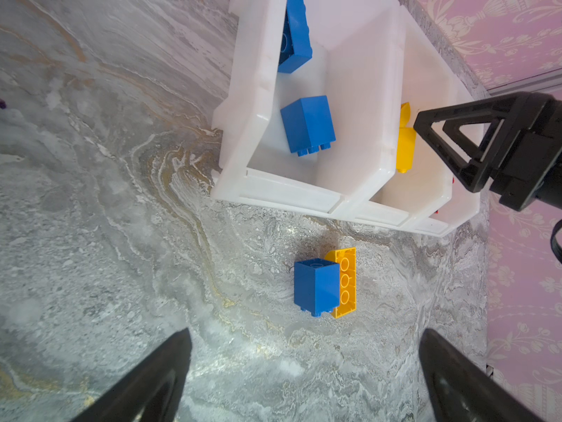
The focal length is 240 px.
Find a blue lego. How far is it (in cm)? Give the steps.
Pixel: (315, 273)
Edge pixels: (294, 287), (339, 287)
Size in pixels = 339 - 294 = 45 px
True size ≈ 4.3 cm
Depth = focal length · true size / size in pixels = 240 · 4.3 / 45 = 22.9 cm
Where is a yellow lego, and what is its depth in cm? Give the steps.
Pixel: (344, 257)
Edge pixels: (339, 249), (347, 313)
Size in pixels = √((347 - 339)² + (313 - 249)²) = 64 px
True size ≈ 6.5 cm
Depth = focal length · true size / size in pixels = 240 · 6.5 / 64 = 24.4 cm
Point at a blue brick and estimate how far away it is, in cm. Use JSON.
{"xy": [297, 50], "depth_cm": 19.3}
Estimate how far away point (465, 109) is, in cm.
18.2
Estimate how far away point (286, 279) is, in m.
0.227
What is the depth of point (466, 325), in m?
0.537
